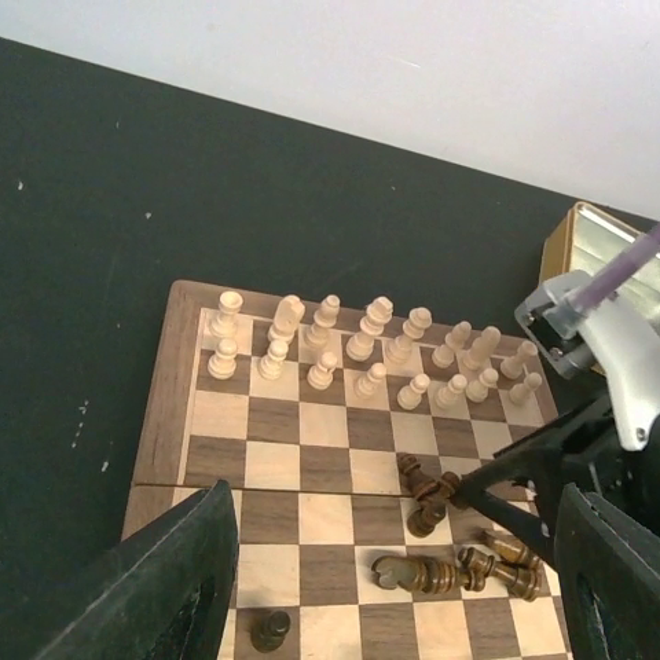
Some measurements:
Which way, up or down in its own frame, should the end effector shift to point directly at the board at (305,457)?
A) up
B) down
B
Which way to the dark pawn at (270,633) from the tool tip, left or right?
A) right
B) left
B
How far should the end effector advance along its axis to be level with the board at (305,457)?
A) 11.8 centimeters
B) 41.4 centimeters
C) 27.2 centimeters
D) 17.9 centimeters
D
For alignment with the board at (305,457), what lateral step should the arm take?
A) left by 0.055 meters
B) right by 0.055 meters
A
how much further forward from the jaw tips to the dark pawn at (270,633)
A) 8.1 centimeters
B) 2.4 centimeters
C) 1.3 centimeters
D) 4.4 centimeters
A
